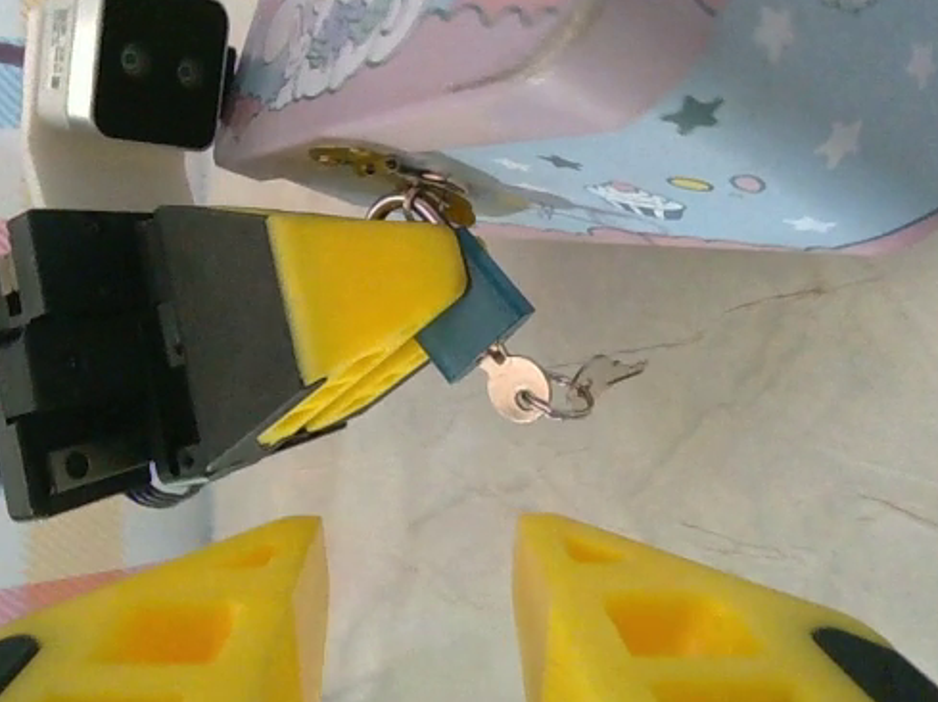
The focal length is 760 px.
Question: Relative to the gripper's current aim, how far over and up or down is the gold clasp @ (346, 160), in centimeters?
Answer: 1.4 left / 2.4 up

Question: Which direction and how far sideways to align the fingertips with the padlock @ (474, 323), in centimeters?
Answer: 1.2 right

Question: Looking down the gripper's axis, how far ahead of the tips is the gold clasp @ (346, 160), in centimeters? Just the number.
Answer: 8.3

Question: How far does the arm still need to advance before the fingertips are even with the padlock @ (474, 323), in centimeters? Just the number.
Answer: 6.7

